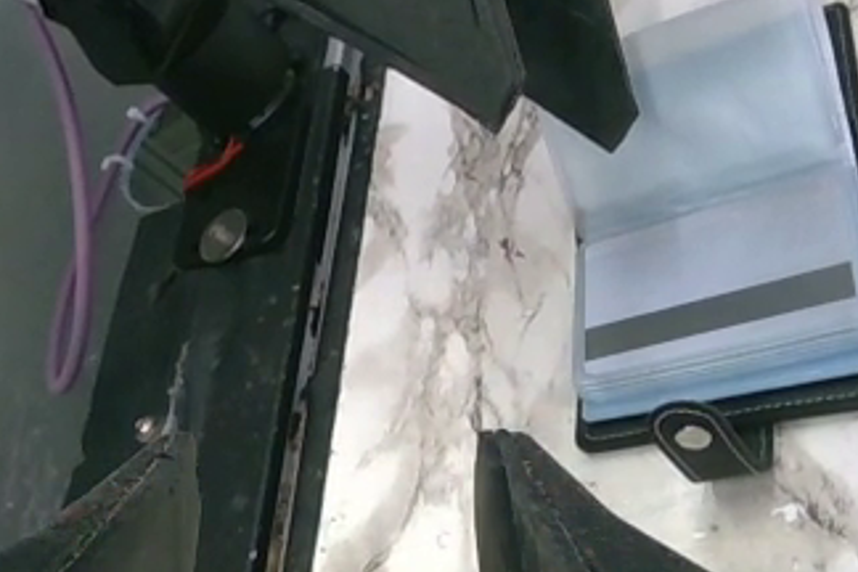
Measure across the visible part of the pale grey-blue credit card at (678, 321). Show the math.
Physical span ≈ 8.3 cm
Endpoints: (586, 345), (850, 279)
Span in the image = √((850 - 586)² + (345 - 279)²) = 272 px
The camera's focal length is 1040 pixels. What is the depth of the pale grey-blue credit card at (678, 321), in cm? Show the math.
Distance from the camera = focal length · physical span / span in the image = 1040 · 8.3 / 272 = 31.7 cm
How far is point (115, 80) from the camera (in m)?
0.497
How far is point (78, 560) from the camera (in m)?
0.098
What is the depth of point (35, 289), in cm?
60.5
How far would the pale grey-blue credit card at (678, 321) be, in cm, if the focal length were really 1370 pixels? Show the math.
Distance from the camera = focal length · physical span / span in the image = 1370 · 8.3 / 272 = 41.8 cm
